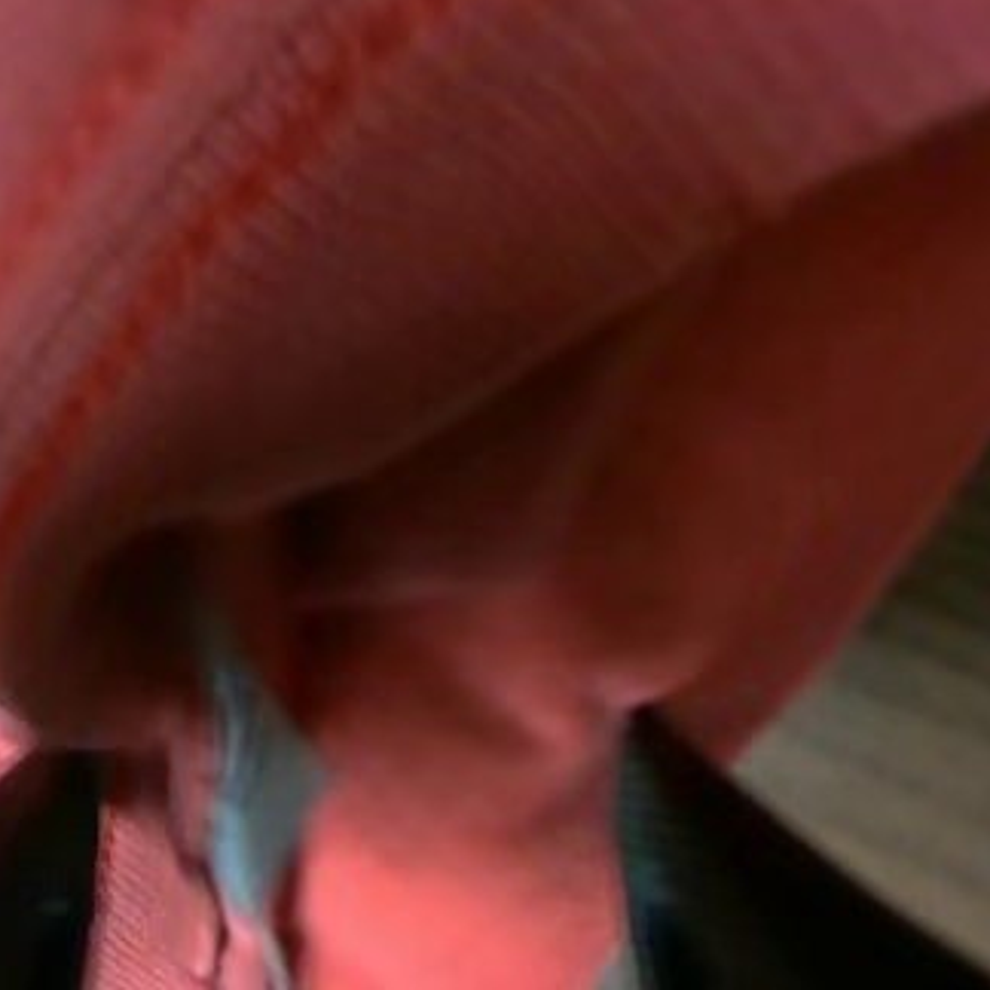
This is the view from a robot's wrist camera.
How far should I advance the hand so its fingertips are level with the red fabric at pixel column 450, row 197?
Close to 9 mm.
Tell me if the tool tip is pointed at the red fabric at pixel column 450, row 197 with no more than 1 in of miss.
no
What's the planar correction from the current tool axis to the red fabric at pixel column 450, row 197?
It's 8 mm to the right and 55 mm up.
